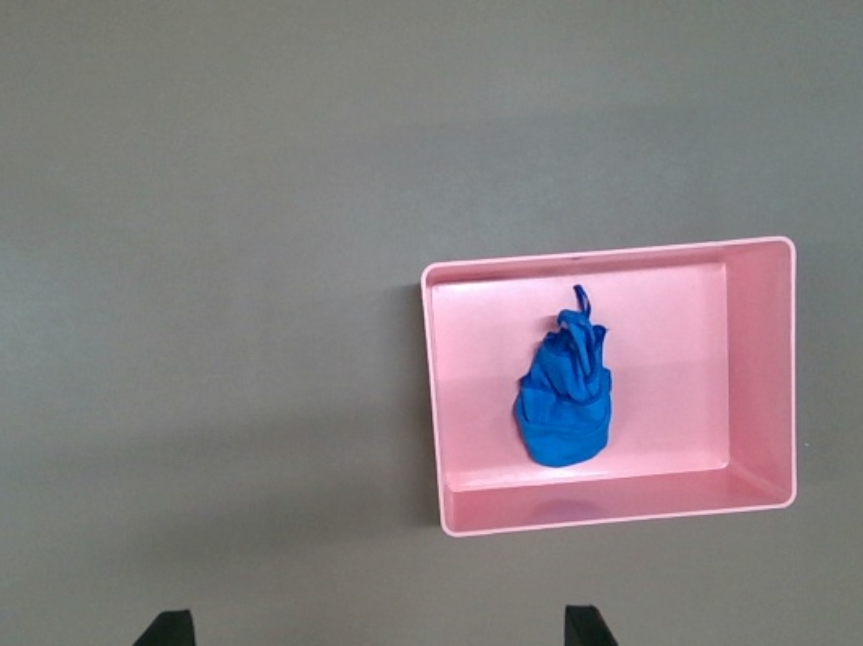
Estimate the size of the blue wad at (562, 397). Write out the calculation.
Physical span ≈ 15.5 cm
Edge pixels: (562, 311), (562, 465)
Span in the image = 465 - 311 = 154 px
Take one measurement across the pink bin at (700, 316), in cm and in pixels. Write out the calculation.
Physical span ≈ 33.4 cm
Edge pixels: (432, 400), (794, 372)
Span in the image = √((794 - 432)² + (400 - 372)²) = 363 px
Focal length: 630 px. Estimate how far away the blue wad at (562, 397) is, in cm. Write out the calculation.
Distance = focal length × physical span / span in the image = 630 × 15.5 / 154 = 63.4 cm
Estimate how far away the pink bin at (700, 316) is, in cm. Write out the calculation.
Distance = focal length × physical span / span in the image = 630 × 33.4 / 363 = 58.0 cm
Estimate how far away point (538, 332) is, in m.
0.632
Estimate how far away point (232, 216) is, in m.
0.611
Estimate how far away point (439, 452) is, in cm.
57.0
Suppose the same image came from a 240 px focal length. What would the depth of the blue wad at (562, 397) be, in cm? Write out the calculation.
Distance = focal length × physical span / span in the image = 240 × 15.5 / 154 = 24.2 cm
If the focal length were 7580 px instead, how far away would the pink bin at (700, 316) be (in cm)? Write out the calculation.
Distance = focal length × physical span / span in the image = 7580 × 33.4 / 363 = 697.4 cm
